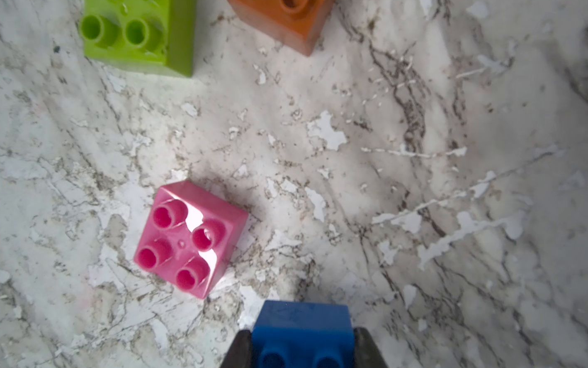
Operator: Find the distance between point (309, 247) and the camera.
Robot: 11.9 cm
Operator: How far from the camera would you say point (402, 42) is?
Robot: 10.7 cm
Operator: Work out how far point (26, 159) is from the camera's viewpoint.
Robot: 12.9 cm
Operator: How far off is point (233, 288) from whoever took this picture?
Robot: 12.5 cm
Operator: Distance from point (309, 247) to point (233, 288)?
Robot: 3.9 cm
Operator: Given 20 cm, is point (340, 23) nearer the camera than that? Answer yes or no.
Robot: Yes
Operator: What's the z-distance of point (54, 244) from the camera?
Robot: 13.3 cm
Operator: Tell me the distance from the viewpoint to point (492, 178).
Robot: 10.9 cm
